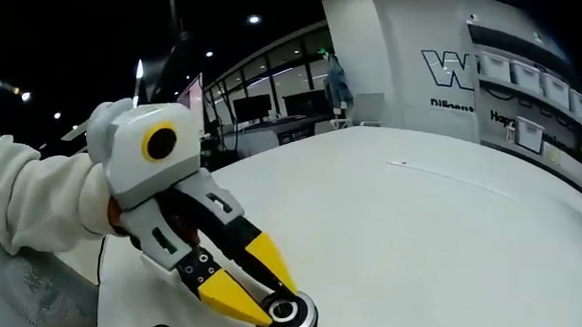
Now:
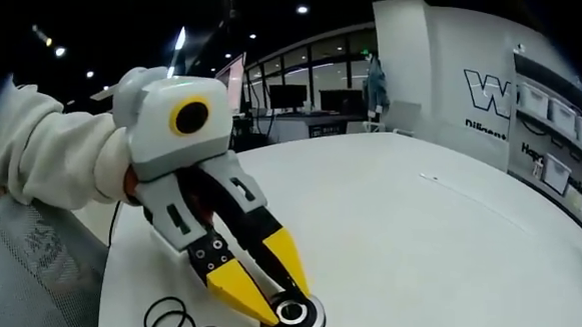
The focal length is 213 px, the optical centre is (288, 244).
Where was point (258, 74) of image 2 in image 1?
[221, 91]
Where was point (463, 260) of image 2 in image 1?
[442, 239]
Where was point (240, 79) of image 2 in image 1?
[201, 100]
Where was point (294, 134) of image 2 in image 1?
[264, 144]
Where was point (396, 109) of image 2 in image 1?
[360, 102]
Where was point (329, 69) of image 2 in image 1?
[289, 74]
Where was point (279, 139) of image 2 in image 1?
[251, 152]
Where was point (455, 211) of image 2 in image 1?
[428, 191]
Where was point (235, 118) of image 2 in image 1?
[202, 139]
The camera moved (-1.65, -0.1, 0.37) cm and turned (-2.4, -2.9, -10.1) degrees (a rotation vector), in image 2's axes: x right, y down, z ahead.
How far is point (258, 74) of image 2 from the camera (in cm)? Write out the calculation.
Match in image 1: (221, 91)
Lens distortion: too large to triangulate
Depth by eye ~ 400.2 cm
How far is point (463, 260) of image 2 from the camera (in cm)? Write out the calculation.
Match in image 1: (442, 239)
Lens distortion: too large to triangulate
Depth by eye ~ 16.9 cm
